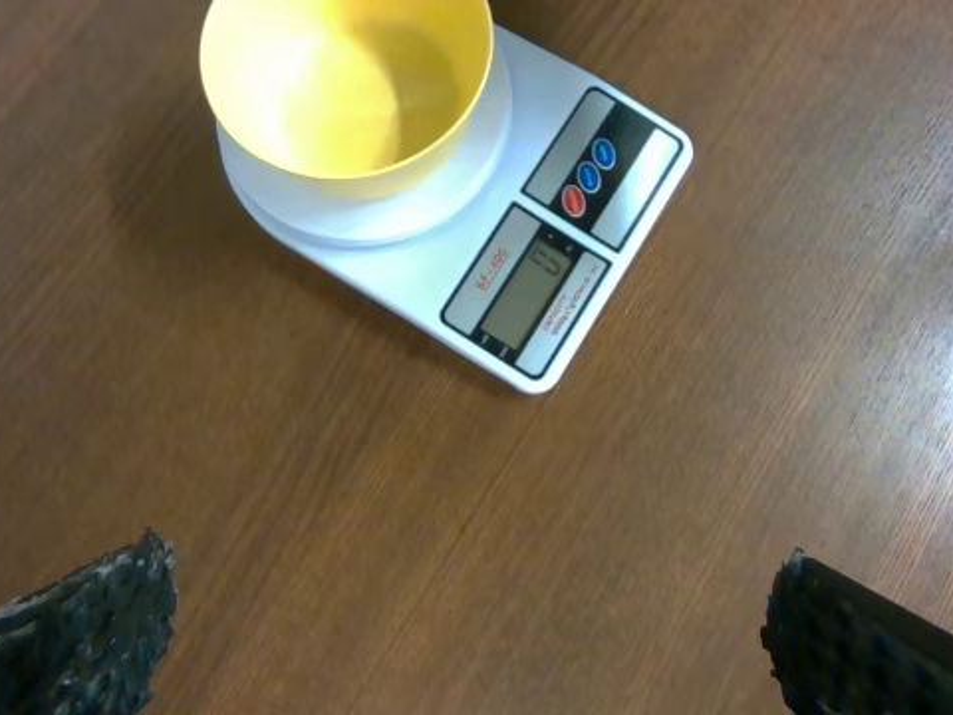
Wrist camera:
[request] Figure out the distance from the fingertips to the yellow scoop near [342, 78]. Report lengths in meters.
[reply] Approximately 0.272 meters.
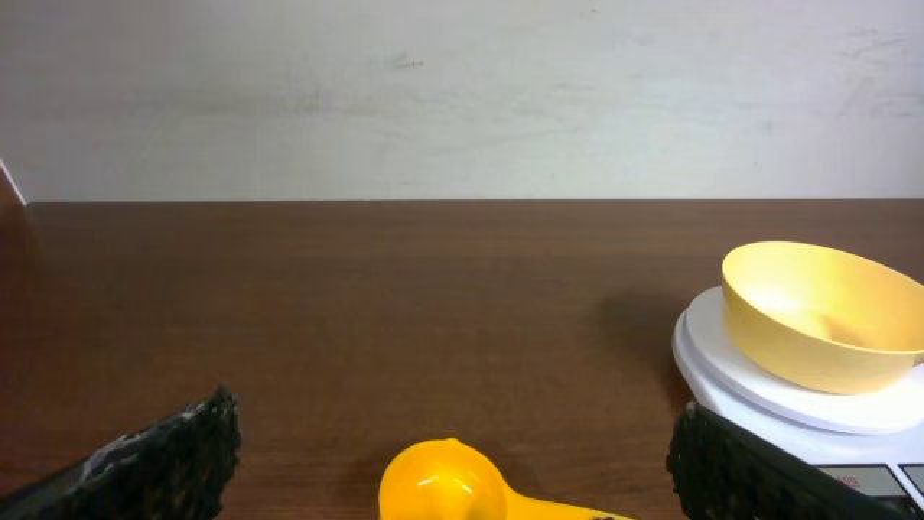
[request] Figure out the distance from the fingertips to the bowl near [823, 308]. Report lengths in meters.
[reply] Approximately 0.352 meters.
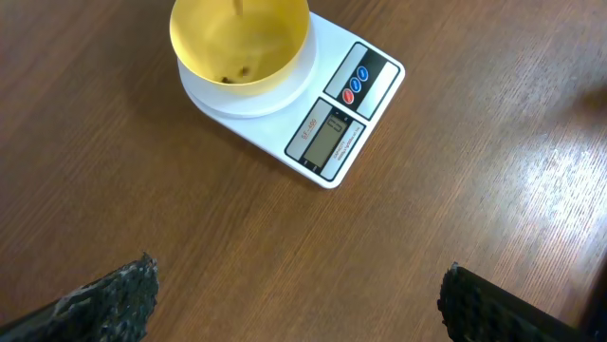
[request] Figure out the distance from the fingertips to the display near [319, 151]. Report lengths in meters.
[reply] Approximately 0.213 meters.
